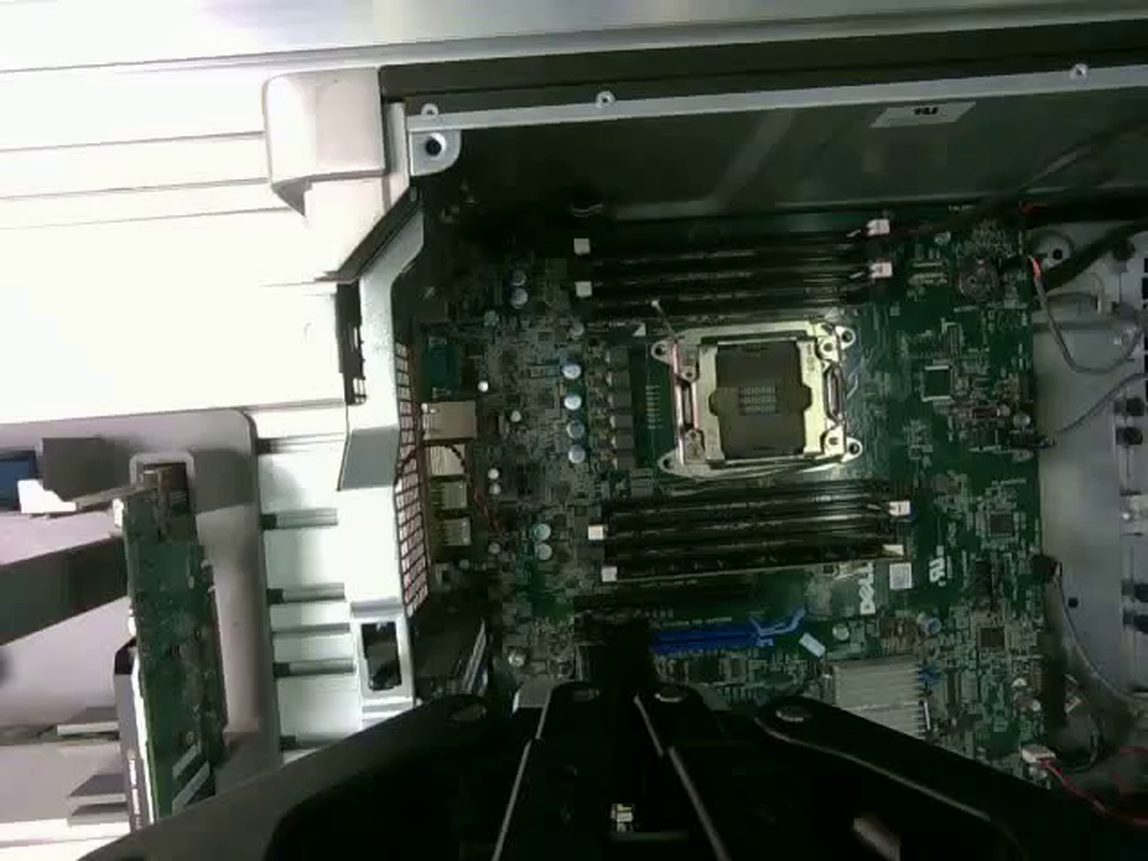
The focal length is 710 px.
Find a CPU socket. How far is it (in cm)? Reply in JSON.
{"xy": [759, 399], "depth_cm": 34.9}
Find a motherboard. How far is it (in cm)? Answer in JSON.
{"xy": [747, 438], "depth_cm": 35.0}
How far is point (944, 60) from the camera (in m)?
0.20
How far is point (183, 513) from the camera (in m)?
0.32
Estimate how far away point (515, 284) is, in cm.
34.6
